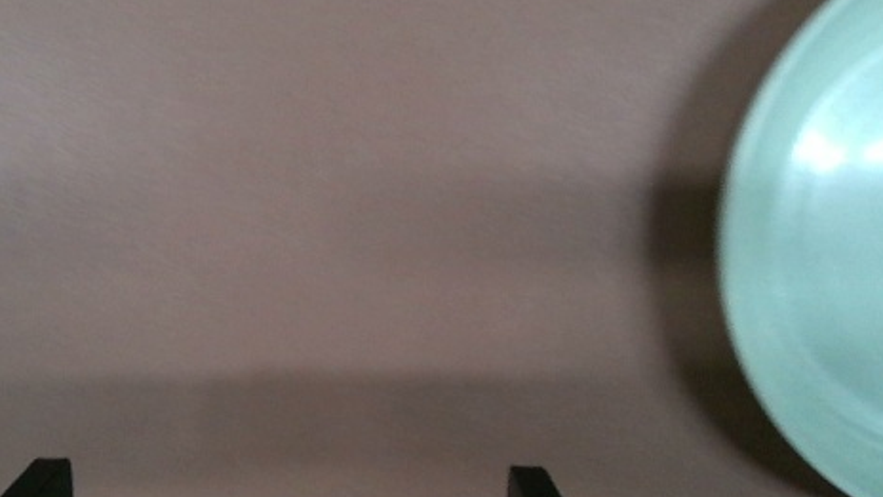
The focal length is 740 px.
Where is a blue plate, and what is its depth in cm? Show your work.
Location: (832, 185)
Edge pixels: (829, 0), (829, 480)
Size in pixels = 480 - 0 = 480 px
Real size ≈ 14.8 cm
Depth = focal length × real size / size in pixels = 740 × 14.8 / 480 = 22.8 cm
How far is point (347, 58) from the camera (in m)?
0.25
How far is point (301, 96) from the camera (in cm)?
24.8
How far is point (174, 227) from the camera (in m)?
0.25
